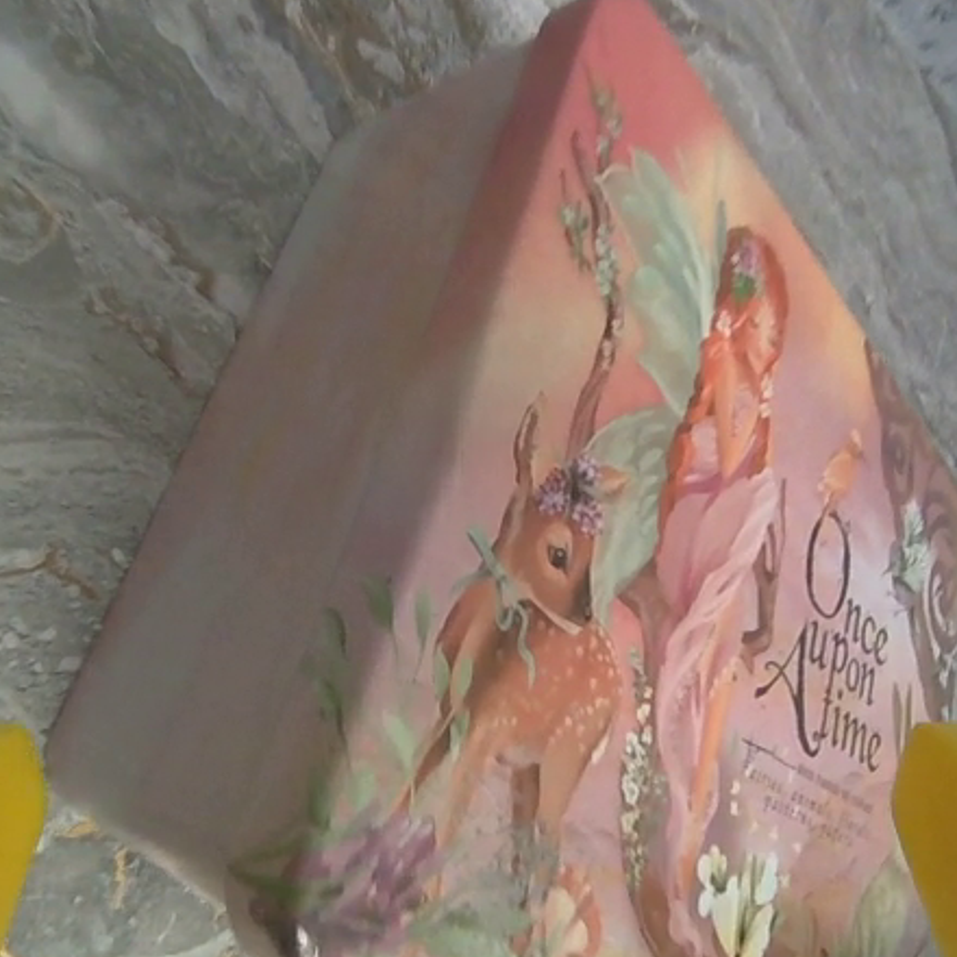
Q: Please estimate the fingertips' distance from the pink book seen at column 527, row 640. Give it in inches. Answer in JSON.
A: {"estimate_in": 1.6}
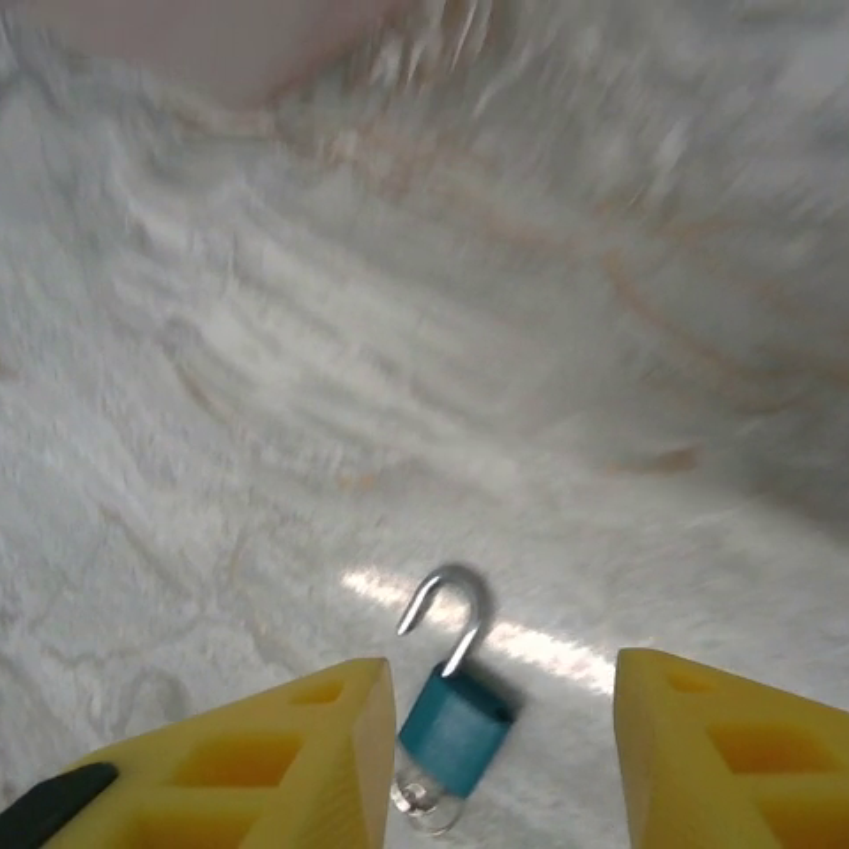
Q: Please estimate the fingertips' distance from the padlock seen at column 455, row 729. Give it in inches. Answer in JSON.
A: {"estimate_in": 3.5}
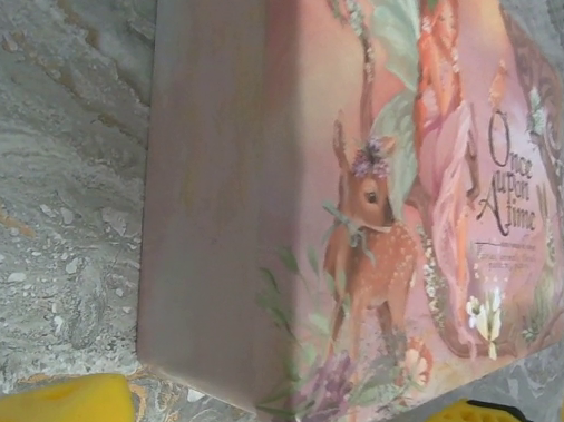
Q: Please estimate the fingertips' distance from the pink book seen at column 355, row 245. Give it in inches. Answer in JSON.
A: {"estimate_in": 1.8}
